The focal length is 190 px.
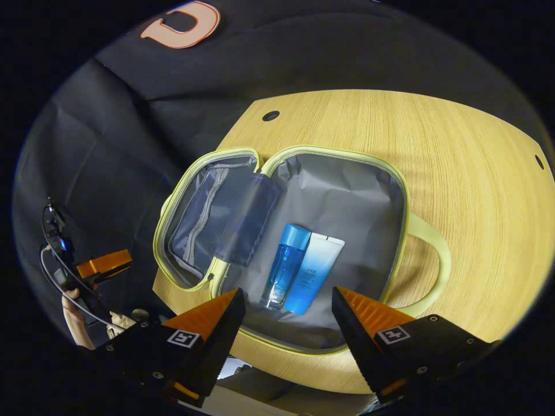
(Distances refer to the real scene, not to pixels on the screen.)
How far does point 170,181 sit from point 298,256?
719 mm

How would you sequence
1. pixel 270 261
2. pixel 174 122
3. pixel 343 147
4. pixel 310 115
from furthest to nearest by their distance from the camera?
pixel 174 122, pixel 310 115, pixel 343 147, pixel 270 261

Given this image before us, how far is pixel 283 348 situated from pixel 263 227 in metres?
0.200

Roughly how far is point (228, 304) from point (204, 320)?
28 mm

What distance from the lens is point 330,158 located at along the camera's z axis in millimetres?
258

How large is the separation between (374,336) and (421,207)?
258mm

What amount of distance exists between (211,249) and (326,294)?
0.666 feet

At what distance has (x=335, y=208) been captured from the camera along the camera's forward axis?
264 millimetres

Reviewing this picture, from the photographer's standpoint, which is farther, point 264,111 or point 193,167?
point 264,111

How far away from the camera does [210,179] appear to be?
0.407 meters

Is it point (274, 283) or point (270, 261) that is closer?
point (274, 283)

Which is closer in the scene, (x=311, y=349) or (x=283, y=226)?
(x=311, y=349)

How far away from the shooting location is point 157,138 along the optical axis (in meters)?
0.582

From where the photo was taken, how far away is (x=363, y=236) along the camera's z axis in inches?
8.84

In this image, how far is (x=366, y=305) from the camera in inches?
3.99

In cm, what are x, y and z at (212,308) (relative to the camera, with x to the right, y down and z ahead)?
(-4.6, 7.9, 10.6)

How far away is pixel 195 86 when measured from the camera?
463mm

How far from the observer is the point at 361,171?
9.36 inches

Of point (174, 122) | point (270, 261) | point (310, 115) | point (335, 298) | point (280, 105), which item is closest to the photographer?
point (335, 298)

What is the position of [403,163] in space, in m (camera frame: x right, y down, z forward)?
(0.228, -0.094, 0.271)

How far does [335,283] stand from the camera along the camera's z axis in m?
0.210

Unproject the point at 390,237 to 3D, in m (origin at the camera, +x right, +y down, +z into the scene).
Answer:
(0.140, 0.041, 0.198)

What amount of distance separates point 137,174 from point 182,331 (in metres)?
0.780
